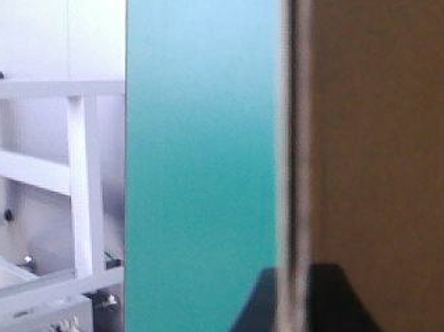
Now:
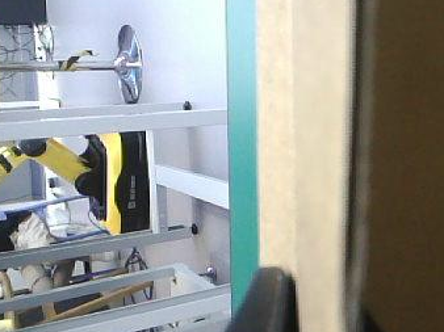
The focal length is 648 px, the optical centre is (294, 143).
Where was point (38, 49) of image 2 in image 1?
out of view
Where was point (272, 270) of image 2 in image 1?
on the gripper
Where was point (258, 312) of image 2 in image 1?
on the gripper
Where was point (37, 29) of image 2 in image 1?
out of view
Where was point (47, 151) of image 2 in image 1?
out of view
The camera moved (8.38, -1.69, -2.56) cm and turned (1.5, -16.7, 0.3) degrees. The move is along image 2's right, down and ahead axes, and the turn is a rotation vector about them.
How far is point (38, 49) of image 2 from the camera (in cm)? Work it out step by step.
Same point in image 1: out of view, so can't triangulate
Depth ≈ 400.8 cm
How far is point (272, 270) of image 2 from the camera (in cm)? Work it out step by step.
Same point in image 1: it moves with the camera, so can't triangulate
Depth ≈ 11.3 cm
